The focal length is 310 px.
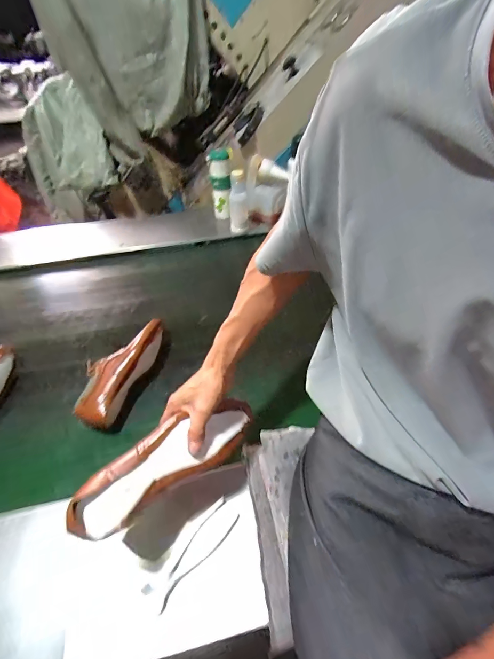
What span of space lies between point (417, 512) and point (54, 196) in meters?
1.904

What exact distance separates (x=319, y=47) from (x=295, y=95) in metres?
0.164

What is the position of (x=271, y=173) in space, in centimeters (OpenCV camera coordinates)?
(8.1, -52.4, 104.2)

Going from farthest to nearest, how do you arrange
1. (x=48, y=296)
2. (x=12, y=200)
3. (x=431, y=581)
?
1. (x=12, y=200)
2. (x=48, y=296)
3. (x=431, y=581)

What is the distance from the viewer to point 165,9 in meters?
1.051

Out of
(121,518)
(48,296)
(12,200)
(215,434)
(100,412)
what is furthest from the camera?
(12,200)

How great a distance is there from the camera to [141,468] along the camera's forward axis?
42.3cm

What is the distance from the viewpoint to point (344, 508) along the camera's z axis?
375mm

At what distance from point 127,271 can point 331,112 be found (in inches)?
35.15

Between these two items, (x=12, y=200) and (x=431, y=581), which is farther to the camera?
(x=12, y=200)

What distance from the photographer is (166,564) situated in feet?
1.557

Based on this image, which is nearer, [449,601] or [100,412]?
[449,601]

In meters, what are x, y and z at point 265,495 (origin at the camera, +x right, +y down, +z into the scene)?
(0.031, 0.278, 0.519)

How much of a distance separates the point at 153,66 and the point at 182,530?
141.0 cm

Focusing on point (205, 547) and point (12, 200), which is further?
point (12, 200)

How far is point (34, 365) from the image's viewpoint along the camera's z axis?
29.44 inches

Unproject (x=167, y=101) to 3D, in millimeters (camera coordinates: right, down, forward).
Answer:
(-306, -880, 1199)

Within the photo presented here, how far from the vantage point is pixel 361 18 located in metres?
1.028

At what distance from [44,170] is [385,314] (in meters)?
1.667

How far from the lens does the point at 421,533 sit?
0.340m

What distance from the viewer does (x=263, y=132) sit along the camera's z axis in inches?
44.51

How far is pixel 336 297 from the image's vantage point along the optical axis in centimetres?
35.8

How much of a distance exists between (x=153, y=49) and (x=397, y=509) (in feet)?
4.658
